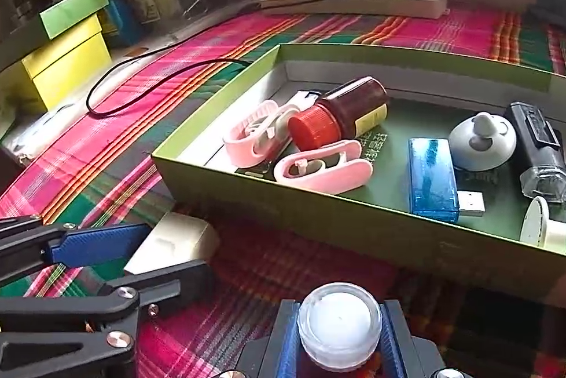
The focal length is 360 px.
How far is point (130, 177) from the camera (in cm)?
22.7
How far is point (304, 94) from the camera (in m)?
0.23
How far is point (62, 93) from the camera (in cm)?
38.2
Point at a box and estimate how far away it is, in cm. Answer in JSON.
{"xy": [436, 90], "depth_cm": 23.0}
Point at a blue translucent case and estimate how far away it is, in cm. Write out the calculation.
Pixel: (432, 184)
Opposite edges: (410, 180), (455, 180)
Size in pixels = 455 - 410 = 45 px
Real size: about 2.1 cm
Depth = focal length * real size / size in pixels = 360 * 2.1 / 45 = 16.8 cm
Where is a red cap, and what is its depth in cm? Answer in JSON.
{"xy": [313, 126], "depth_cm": 18.2}
